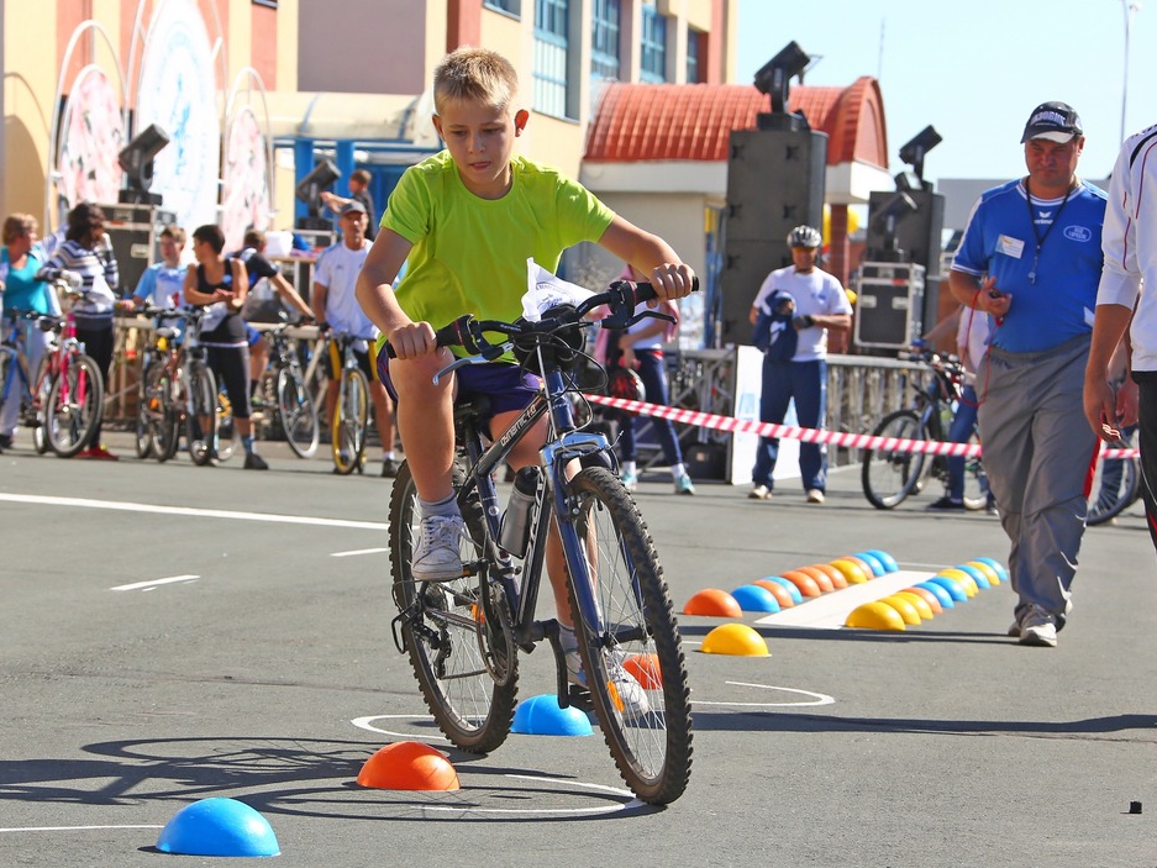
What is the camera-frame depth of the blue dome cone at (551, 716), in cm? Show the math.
Edges: (511, 728), (593, 731)
Actual size across the view ≈ 23.7 cm
Size in the image = √((593 − 511)² + (731 − 728)²) = 82 px
Focal length ≈ 3980 px
Depth = focal length × actual size ÷ size in the image = 3980 × 23.7 ÷ 82 = 1150.3 cm
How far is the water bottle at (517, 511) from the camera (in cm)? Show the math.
Edges: (526, 466), (511, 555)
Actual size across the view ≈ 22.4 cm
Size in the image = √((526 − 511)² + (555 − 466)²) = 90 px
Depth = focal length × actual size ÷ size in the image = 3980 × 22.4 ÷ 90 = 990.6 cm
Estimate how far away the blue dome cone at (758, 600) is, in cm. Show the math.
Edges: (732, 596), (777, 600)
Actual size across the view ≈ 20.4 cm
Size in the image = √((777 − 732)² + (600 − 596)²) = 45 px
Depth = focal length × actual size ÷ size in the image = 3980 × 20.4 ÷ 45 = 1804.3 cm
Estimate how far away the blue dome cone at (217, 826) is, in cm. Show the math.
Edges: (156, 840), (278, 845)
Actual size across the view ≈ 25.2 cm
Size in the image = √((278 − 156)² + (845 − 840)²) = 122 px
Depth = focal length × actual size ÷ size in the image = 3980 × 25.2 ÷ 122 = 822.1 cm
